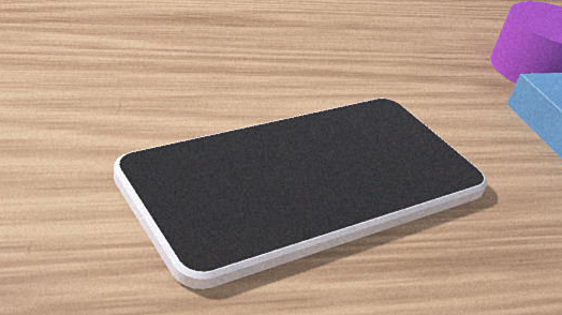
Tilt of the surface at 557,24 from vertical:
90°
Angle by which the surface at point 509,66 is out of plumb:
0°
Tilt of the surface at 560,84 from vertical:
90°
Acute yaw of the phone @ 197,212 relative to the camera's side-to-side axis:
33°
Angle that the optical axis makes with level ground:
37°
